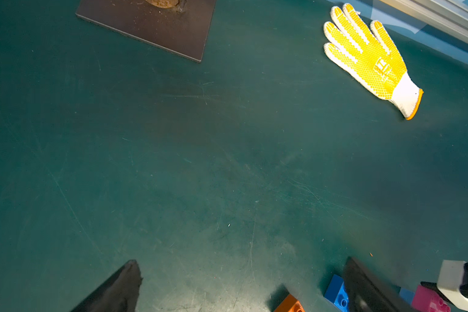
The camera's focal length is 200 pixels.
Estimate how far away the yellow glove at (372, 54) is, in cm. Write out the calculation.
Real size ≈ 20.2 cm
Edges: (335, 24), (421, 94)
Size in pixels = √((421 - 335)² + (94 - 24)²) = 111 px
Depth = focal length × real size / size in pixels = 200 × 20.2 / 111 = 36.4 cm
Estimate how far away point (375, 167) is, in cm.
33.2
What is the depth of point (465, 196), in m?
0.390
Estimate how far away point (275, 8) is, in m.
0.330
